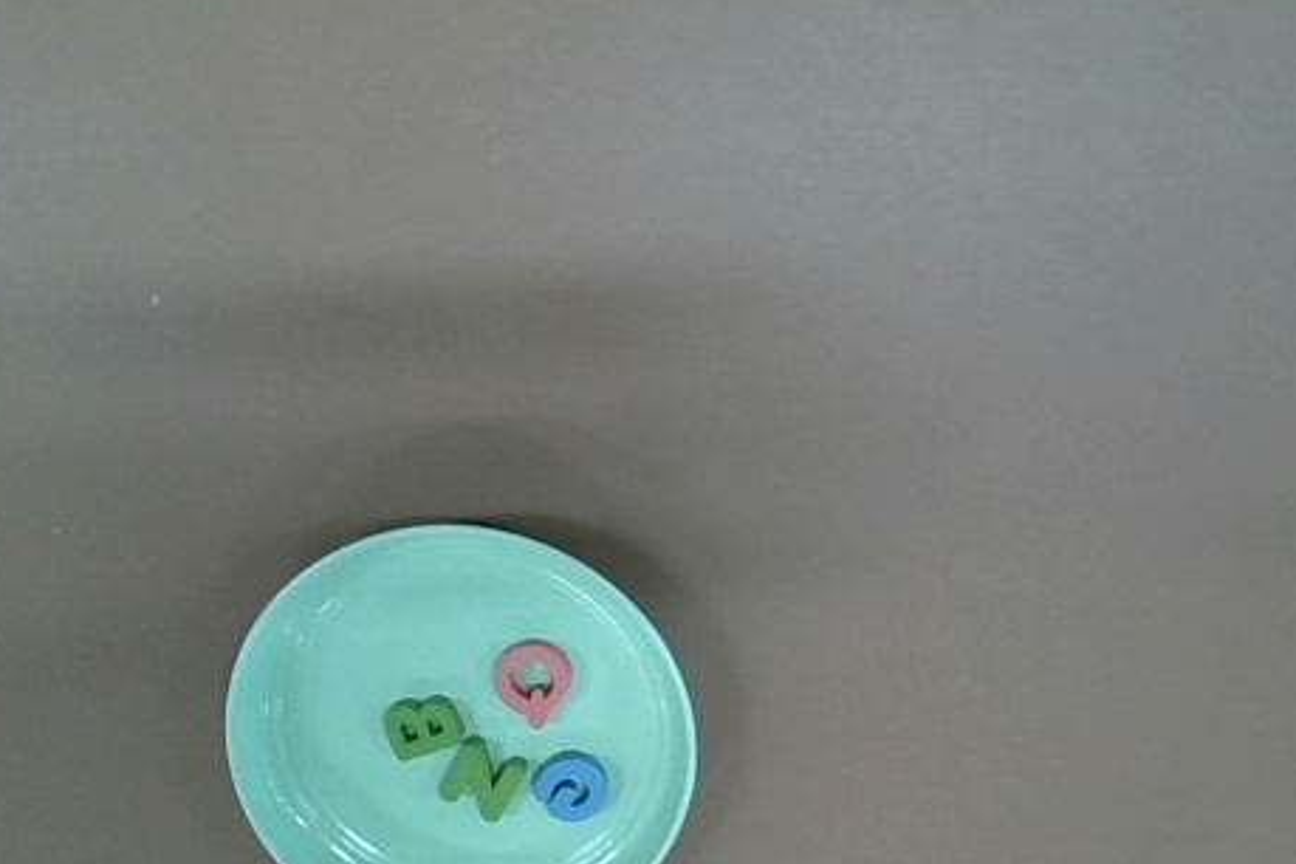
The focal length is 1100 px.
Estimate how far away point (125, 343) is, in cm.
44.0
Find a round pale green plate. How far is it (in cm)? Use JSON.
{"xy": [410, 611], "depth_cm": 46.5}
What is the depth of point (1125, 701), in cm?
47.9
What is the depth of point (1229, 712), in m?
0.480
